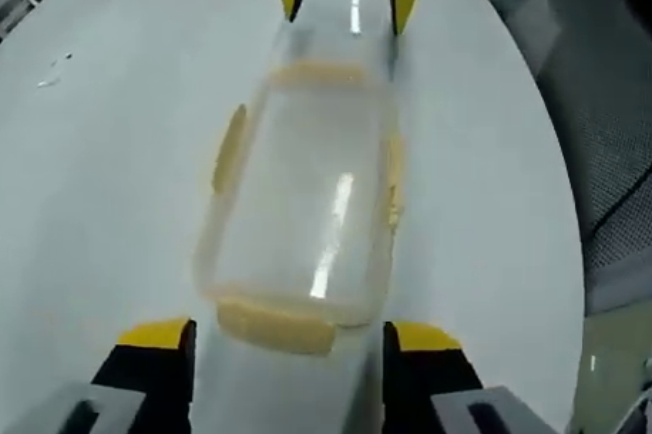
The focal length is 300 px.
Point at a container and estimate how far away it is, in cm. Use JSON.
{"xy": [292, 258], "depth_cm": 16.9}
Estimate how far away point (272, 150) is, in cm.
20.5
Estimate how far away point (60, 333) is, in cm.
15.0
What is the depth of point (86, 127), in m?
0.238
